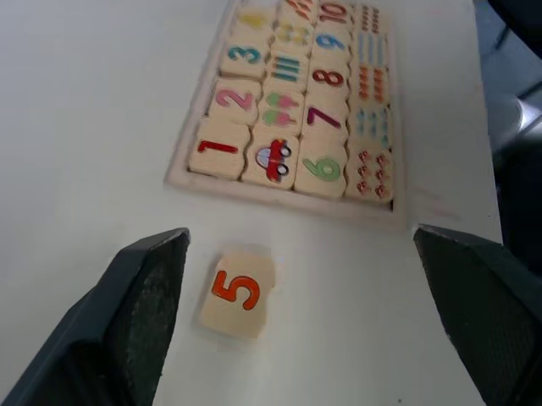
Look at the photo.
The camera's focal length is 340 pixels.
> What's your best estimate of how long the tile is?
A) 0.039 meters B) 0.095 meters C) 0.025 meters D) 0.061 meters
A)
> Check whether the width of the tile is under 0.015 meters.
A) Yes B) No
B)
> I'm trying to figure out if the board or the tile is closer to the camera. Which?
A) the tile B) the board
A)
